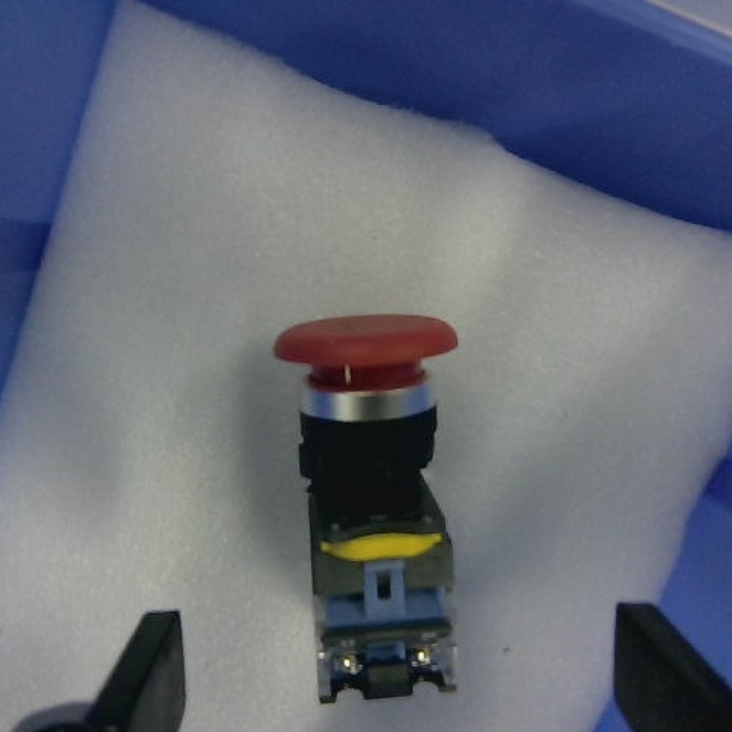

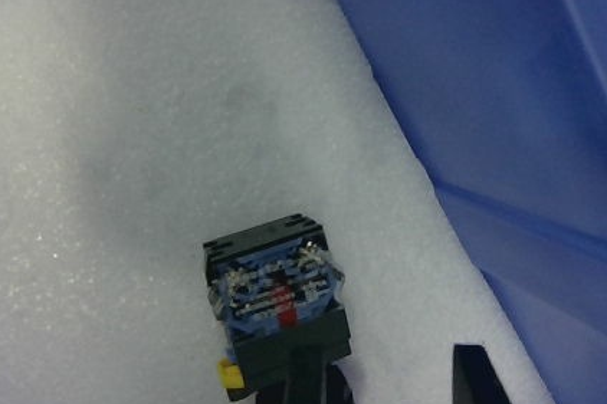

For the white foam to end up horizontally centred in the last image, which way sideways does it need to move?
right
